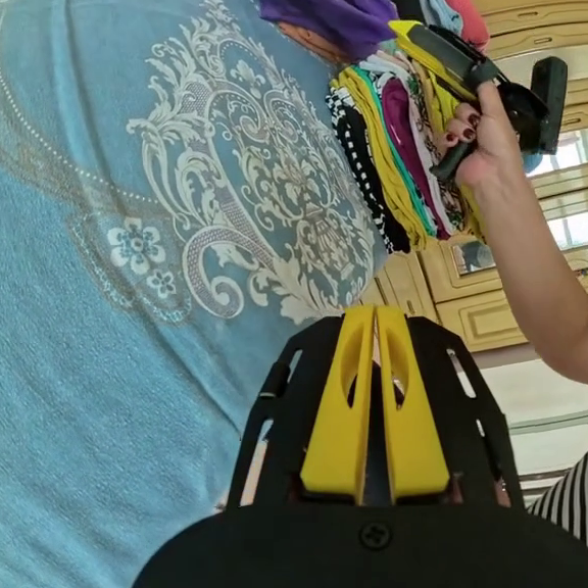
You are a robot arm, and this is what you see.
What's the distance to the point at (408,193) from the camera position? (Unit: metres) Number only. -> 0.573
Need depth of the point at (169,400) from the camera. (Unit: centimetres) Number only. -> 19.9
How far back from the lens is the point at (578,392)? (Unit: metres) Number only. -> 1.220
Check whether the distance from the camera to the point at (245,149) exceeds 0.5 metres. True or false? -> False
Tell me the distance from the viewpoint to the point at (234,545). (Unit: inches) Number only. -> 1.8
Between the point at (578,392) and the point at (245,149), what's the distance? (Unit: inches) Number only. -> 90.9
